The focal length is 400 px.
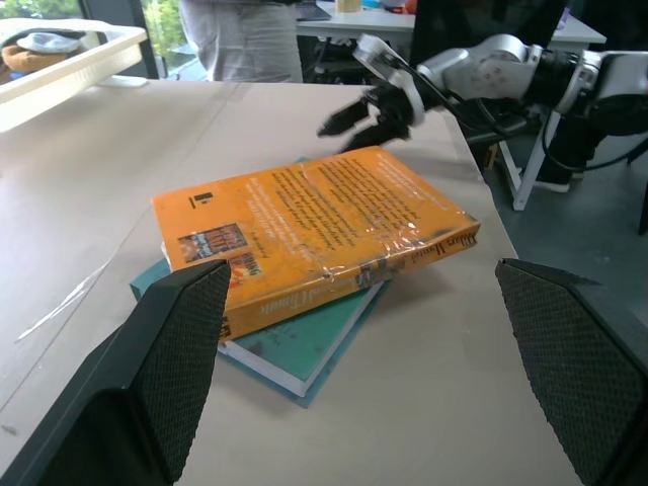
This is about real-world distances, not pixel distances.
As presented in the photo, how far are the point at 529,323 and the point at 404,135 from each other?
39.4 cm

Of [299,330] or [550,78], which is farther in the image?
[550,78]

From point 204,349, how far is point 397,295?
0.265 metres

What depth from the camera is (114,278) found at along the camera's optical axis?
333 millimetres

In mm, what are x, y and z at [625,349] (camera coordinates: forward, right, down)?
(63, 48, 17)

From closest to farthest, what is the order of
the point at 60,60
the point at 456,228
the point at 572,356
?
1. the point at 572,356
2. the point at 456,228
3. the point at 60,60

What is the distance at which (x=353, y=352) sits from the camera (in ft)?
0.936

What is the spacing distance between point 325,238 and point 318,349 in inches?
3.29

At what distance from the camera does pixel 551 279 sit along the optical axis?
0.082 m

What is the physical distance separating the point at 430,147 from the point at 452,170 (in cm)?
6.3

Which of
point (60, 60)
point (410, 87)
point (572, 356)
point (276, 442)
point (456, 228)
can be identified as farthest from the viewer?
point (60, 60)

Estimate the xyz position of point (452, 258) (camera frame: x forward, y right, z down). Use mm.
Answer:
(374, 120, 13)

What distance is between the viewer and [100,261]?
1.142ft

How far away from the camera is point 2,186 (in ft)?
1.460

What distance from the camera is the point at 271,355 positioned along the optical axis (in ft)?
0.847

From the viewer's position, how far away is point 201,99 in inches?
26.00

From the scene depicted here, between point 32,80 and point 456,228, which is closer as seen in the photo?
point 456,228

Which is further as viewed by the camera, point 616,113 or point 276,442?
point 616,113

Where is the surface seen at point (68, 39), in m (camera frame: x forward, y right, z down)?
(0.582, -0.378, -0.304)

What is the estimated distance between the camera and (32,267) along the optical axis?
34.1cm

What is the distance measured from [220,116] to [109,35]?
0.255 meters

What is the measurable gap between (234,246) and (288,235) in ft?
0.134

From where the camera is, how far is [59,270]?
0.339 meters
